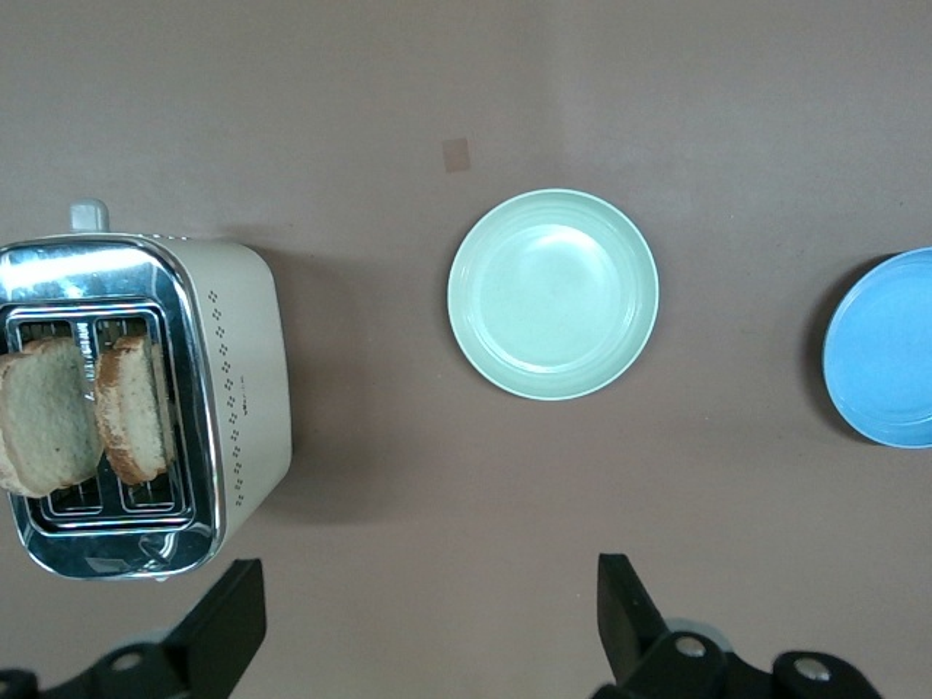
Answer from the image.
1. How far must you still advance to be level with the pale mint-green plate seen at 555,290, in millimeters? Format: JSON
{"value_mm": 393}
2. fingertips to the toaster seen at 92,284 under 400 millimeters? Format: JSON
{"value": true}
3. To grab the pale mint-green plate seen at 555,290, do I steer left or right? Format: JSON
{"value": "right"}
